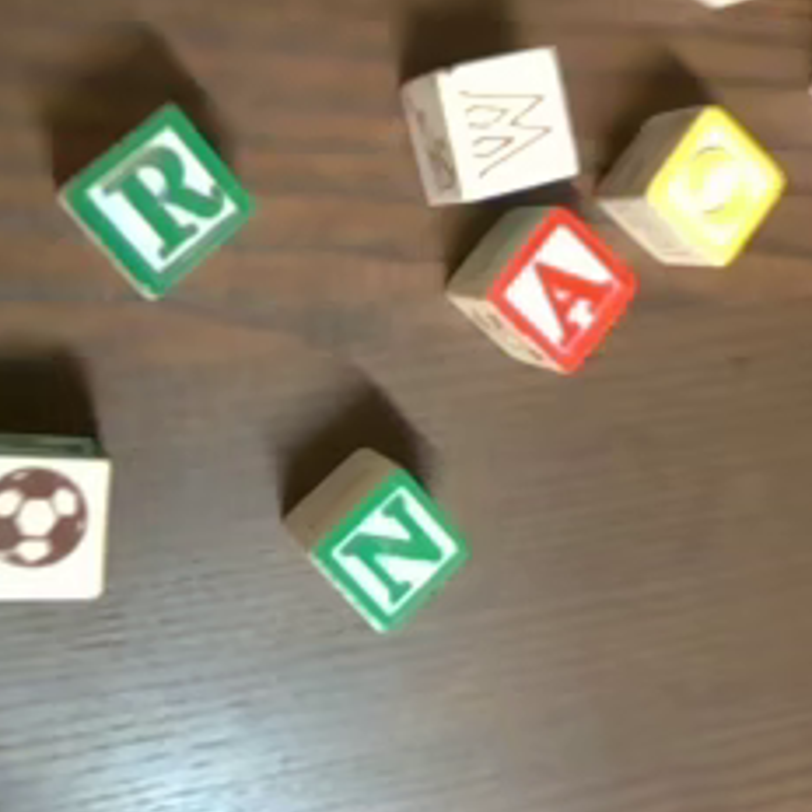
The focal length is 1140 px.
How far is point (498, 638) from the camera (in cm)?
31.5
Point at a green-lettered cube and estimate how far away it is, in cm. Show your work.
Location: (155, 201)
Opposite edges: (103, 249), (216, 155)
Size in pixels = √((216 - 103)² + (249 - 155)²) = 147 px
Physical size ≈ 3.0 cm
Distance from the camera = focal length × physical size / size in pixels = 1140 × 3.0 / 147 = 23.3 cm
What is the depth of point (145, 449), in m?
0.27
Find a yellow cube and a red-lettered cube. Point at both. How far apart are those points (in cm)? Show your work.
Yellow cube: pixel (691, 187), depth ≈ 28.2 cm
Red-lettered cube: pixel (544, 285), depth ≈ 27.1 cm
Difference across the image ≈ 4.5 cm
Depth difference = 28.2 - 27.1 = 1.1 cm
Distance = √(difference across the image² + depth difference²) = √(4.5² + 1.1²) = 4.6 cm
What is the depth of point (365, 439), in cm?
29.2
